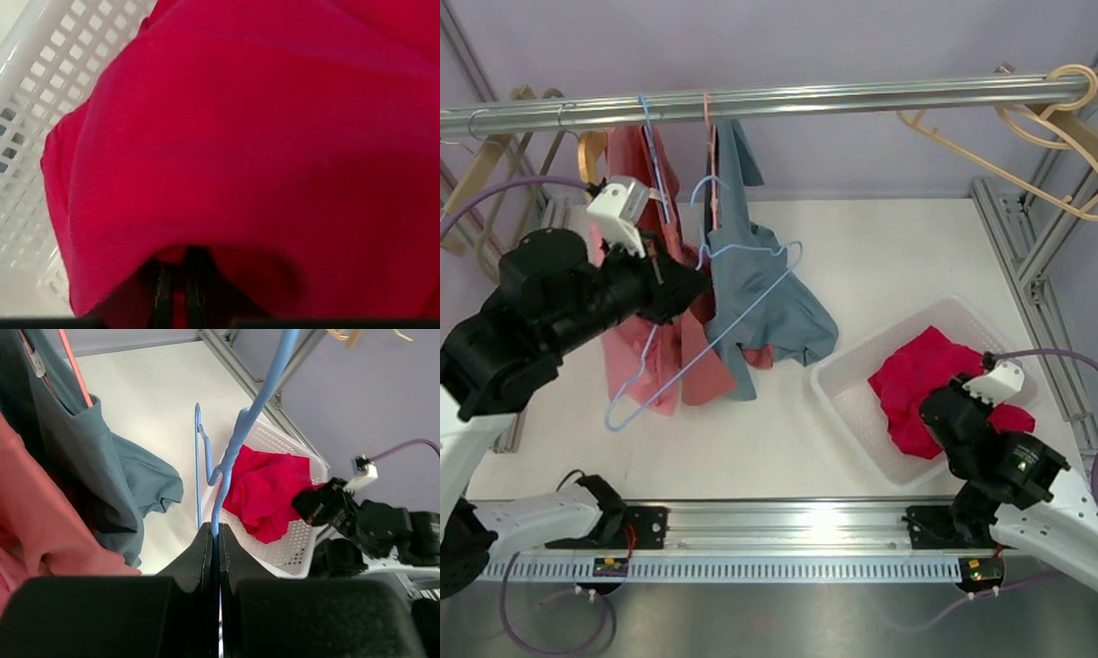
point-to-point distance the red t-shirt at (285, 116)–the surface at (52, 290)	236 millimeters
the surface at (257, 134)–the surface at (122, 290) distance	70 millimeters
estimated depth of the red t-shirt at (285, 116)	144 millimeters
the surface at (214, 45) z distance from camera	145 millimeters
